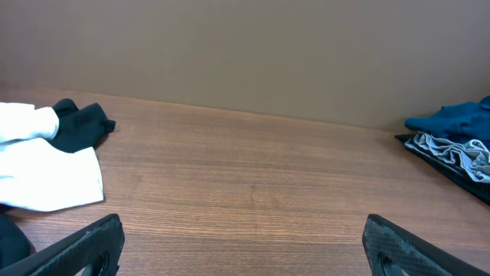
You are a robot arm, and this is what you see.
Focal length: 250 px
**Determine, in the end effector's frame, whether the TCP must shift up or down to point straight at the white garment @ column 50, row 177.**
Down.

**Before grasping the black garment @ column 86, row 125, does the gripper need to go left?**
Yep.

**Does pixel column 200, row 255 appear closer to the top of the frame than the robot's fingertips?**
Nope.

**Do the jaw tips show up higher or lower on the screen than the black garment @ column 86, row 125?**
Lower.

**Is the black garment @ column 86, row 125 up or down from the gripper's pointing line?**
Down.

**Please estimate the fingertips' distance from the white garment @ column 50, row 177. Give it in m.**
0.325 m.

